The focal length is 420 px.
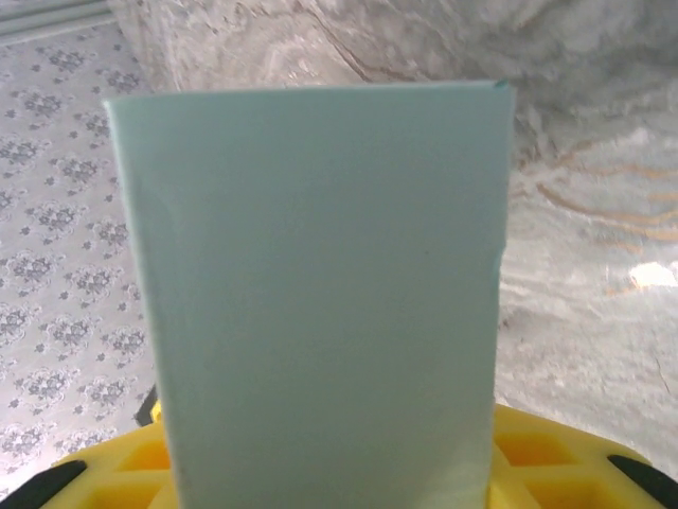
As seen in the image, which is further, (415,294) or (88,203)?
(88,203)

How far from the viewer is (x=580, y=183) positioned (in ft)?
0.496

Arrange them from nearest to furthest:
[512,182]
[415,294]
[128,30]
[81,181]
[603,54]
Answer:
[415,294], [603,54], [512,182], [128,30], [81,181]

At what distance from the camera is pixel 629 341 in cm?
16.5

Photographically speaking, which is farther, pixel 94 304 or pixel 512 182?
pixel 94 304

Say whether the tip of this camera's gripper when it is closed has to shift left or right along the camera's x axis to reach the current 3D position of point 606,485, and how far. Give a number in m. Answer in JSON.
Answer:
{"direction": "right", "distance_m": 0.035}

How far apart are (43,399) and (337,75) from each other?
26.88 inches

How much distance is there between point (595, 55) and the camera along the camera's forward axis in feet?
0.417

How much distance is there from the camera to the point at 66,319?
65.2 cm

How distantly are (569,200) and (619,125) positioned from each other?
0.034m

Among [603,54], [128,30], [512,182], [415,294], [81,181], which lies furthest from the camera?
[81,181]

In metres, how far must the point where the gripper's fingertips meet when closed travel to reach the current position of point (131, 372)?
0.702

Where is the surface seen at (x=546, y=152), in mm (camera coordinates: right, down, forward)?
(78, -39, 157)

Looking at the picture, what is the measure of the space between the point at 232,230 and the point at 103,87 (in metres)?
0.803

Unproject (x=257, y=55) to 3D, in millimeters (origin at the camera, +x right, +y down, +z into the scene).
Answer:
(-63, -152, 314)

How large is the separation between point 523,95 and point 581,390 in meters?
0.143

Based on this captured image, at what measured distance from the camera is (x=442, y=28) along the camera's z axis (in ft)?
0.553

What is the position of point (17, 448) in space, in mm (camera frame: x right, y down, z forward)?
(-485, 290, 616)

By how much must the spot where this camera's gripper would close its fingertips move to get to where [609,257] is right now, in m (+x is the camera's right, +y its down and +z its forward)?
(0.101, -0.035, 0.062)

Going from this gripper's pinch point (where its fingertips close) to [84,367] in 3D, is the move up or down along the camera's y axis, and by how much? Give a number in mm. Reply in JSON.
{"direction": "down", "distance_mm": 145}

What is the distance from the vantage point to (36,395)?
0.629 meters

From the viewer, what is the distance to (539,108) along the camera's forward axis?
150 millimetres

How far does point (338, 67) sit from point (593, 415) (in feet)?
0.748

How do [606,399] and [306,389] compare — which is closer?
[306,389]

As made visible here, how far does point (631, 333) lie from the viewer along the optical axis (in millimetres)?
162

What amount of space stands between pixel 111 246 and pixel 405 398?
738 mm

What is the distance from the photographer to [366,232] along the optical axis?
0.178ft
